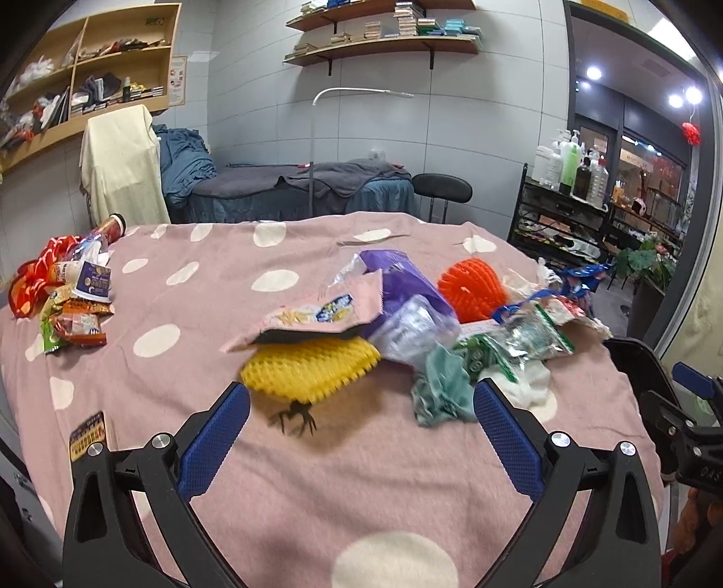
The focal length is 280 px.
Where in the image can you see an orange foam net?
(472, 285)

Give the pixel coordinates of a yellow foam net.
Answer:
(312, 368)

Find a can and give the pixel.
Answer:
(110,228)

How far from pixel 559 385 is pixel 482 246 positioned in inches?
11.26

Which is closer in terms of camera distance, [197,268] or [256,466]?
[256,466]

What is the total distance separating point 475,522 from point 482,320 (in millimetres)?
205

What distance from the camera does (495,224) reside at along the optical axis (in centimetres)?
130.0

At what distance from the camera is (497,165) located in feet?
3.779

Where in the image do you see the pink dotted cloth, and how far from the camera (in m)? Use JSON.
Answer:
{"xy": [316, 475], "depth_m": 0.147}

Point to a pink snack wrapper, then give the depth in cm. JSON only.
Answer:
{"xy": [312, 316], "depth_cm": 22.9}

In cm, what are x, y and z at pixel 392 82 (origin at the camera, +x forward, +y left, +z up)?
(119.1, -16.8, 123.8)

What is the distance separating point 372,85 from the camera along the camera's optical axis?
125.5 cm

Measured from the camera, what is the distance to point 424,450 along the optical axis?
0.162m

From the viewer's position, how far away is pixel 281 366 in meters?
0.185

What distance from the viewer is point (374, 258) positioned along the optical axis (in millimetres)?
281

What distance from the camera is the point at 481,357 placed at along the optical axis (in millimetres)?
232

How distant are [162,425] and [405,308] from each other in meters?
0.228

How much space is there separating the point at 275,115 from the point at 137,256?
69.97 inches

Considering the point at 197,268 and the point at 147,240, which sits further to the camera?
the point at 147,240

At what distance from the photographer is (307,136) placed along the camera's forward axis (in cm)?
164.9

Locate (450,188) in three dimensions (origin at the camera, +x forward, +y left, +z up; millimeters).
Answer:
(1245, -432, 570)

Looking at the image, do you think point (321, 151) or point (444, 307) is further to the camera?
point (321, 151)

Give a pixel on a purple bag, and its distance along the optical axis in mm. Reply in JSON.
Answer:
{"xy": [402, 280], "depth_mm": 239}
